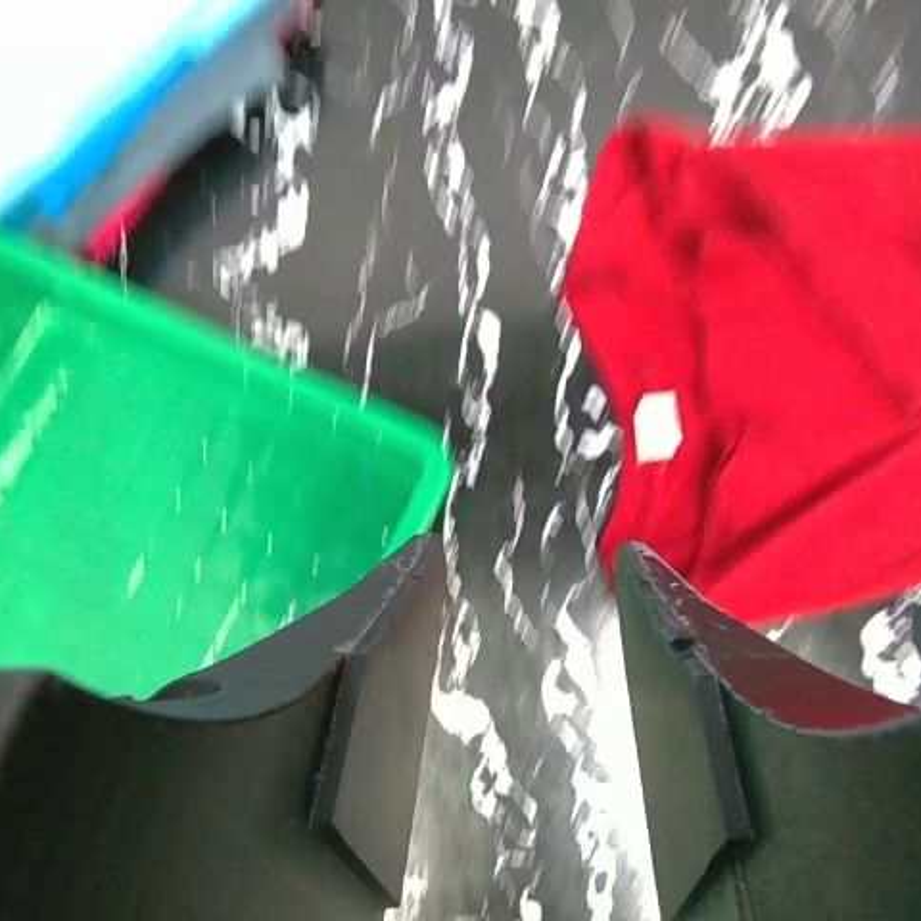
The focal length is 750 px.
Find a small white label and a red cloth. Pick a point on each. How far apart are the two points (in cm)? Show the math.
Small white label: pixel (657, 417), depth ≈ 38.5 cm
Red cloth: pixel (891, 325), depth ≈ 39.7 cm
Offset across the image ≈ 13.7 cm
Depth offset = 39.7 − 38.5 = 1.2 cm
Distance = √(offset across the image² + depth offset²) = √(13.7² + 1.2²) = 13.8 cm
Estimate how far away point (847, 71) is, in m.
0.437
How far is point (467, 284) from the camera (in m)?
0.400
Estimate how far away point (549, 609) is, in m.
0.374
